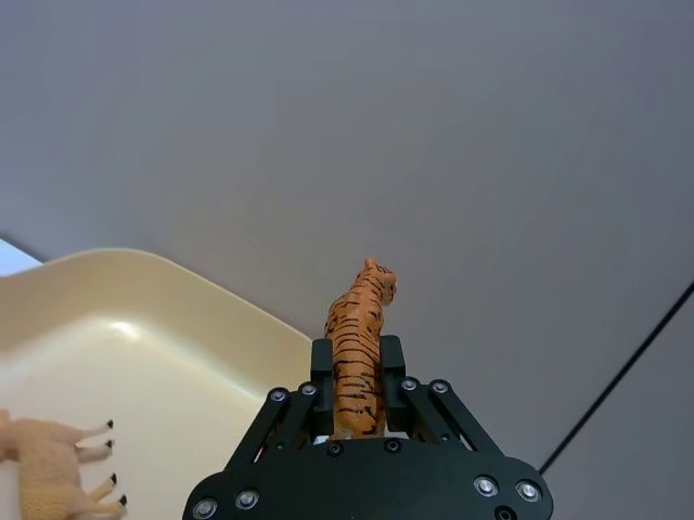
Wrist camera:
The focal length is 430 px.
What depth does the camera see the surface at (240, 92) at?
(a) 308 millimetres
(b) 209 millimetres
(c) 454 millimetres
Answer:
(a)
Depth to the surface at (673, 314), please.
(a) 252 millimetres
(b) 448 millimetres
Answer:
(a)
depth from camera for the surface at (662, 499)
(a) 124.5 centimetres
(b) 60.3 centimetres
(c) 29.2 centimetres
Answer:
(c)
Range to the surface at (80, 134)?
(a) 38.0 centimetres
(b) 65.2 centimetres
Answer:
(a)
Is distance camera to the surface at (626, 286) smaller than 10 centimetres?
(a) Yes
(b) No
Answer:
(b)
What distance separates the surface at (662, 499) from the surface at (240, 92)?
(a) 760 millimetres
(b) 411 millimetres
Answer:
(b)
